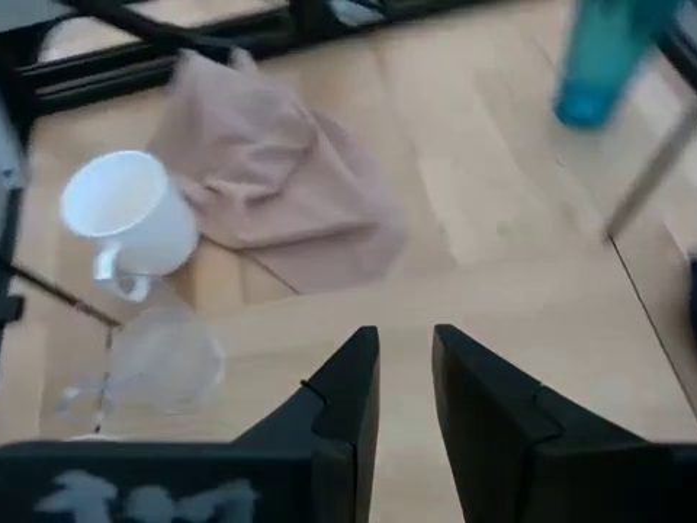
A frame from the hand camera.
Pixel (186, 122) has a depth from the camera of 46.9 centimetres.
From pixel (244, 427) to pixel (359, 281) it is 15.7 centimetres.
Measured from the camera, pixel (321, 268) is 42.9 centimetres away.
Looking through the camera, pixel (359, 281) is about 41.8 centimetres away.
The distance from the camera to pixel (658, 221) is 41.3 centimetres.
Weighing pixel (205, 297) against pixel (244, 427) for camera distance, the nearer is pixel (244, 427).
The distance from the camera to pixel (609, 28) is 37.5 centimetres.
